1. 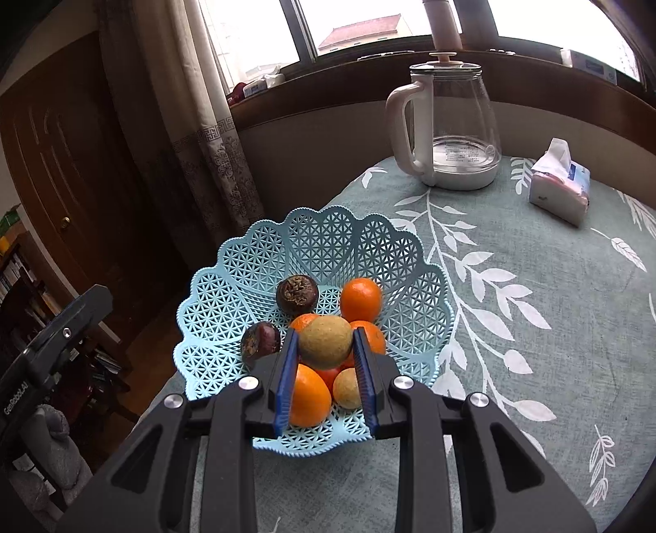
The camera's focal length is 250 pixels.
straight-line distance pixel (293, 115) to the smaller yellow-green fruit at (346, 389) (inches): 30
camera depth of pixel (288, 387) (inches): 3
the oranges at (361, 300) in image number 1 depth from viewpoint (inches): 8
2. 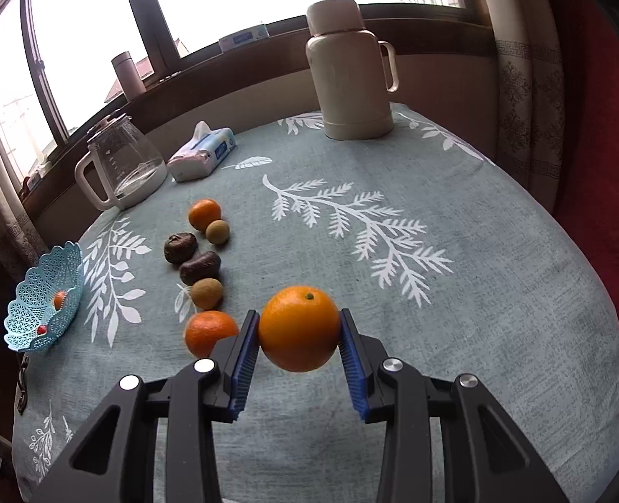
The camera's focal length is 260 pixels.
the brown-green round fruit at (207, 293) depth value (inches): 8
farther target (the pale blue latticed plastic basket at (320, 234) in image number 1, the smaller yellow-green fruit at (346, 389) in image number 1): pale blue latticed plastic basket
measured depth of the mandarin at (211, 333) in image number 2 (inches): 6
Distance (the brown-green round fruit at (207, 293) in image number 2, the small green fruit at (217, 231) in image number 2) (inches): 3
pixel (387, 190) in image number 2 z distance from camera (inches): 11
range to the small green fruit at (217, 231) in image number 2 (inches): 10
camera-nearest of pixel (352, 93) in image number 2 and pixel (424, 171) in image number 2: pixel (424, 171) in image number 2
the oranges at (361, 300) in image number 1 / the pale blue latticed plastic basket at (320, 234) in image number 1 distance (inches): 4
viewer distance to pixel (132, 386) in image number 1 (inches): 43
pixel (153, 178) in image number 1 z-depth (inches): 43
